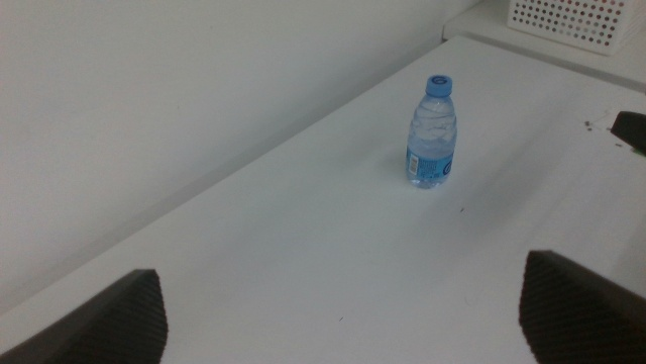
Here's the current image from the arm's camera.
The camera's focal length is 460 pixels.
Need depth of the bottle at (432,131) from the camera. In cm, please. 59.9
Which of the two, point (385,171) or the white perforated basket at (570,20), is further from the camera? white perforated basket at (570,20)
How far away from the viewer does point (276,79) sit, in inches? 28.3
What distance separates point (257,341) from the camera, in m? 0.498
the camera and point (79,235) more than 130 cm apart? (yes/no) No
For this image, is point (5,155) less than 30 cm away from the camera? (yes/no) No
